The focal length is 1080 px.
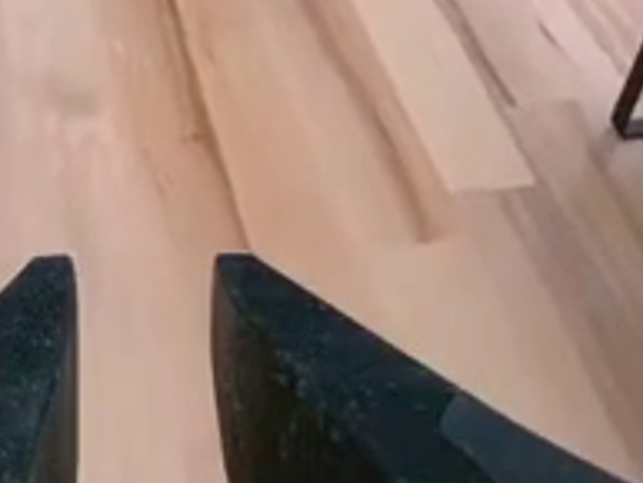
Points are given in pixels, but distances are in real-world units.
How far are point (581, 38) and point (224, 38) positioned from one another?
0.18 m

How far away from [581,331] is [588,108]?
0.14 m

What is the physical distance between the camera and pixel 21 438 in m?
0.07

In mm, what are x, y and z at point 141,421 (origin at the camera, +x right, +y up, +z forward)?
(-67, -66, 400)

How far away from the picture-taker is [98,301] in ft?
1.42

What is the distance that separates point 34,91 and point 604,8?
1.003ft

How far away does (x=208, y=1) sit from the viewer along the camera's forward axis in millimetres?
572

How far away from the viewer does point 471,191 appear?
0.51m

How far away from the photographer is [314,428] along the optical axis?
8.3cm

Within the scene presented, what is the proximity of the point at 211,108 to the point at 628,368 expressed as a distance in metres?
0.21

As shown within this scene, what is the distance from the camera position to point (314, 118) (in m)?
0.52

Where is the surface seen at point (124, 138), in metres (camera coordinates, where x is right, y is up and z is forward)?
(-0.091, 0.047, 0.495)

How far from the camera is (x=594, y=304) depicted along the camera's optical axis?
474 millimetres

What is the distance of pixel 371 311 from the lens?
1.483ft

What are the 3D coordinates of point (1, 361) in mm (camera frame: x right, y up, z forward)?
(-24, -9, 78)

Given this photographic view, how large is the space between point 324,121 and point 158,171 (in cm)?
8.7

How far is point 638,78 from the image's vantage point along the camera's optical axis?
52.0cm
